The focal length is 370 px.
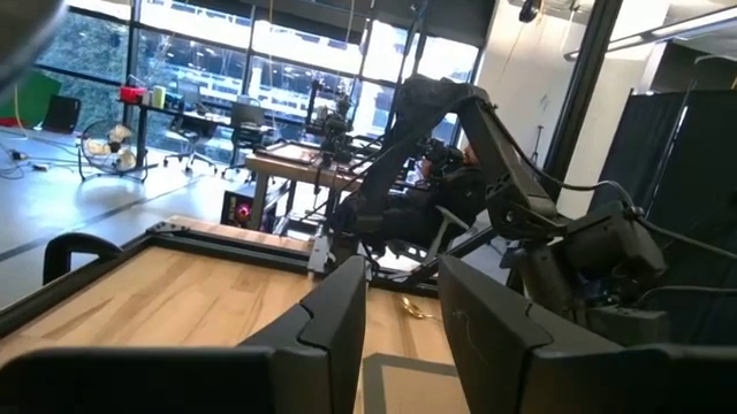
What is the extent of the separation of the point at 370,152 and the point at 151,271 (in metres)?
0.43

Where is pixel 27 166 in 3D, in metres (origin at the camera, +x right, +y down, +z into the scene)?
(-3.489, -0.461, 3.742)

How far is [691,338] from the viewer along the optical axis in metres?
2.00

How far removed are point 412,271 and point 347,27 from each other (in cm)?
416.1

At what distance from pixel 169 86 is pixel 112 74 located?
66.4cm

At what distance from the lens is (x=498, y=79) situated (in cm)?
426.1

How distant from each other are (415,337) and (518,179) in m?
0.32

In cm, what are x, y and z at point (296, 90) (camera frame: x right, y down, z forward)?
(-87.8, -142.7, 437.7)

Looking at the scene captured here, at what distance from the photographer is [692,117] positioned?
2.27 metres

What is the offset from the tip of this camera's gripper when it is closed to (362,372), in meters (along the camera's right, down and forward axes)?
(-0.022, 0.197, 0.389)

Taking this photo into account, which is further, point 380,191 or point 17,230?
point 17,230

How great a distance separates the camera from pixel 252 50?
427.2 cm

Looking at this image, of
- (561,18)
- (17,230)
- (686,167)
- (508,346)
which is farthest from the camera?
(561,18)

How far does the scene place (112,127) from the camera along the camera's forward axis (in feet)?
13.72

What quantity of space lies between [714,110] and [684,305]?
3.710ft

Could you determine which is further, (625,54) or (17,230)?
(625,54)

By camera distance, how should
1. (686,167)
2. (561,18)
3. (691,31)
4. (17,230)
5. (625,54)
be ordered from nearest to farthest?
(686,167) < (17,230) < (691,31) < (625,54) < (561,18)

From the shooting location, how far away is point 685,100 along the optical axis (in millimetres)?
2335

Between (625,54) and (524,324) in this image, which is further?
(625,54)

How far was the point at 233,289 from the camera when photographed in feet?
2.08

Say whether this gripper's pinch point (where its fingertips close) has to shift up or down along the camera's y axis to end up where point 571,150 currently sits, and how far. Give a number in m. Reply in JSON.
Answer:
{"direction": "up", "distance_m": 0.137}

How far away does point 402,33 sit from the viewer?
13.802 feet

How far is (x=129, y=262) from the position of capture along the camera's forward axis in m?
0.64

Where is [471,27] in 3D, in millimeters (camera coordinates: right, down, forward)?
(1142, -2104, 4222)

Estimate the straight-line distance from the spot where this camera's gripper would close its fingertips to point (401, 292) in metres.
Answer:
0.68

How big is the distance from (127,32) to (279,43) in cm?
171.6

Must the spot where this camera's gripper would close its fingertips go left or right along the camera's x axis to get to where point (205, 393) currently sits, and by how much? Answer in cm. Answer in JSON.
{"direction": "left", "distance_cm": 2.6}
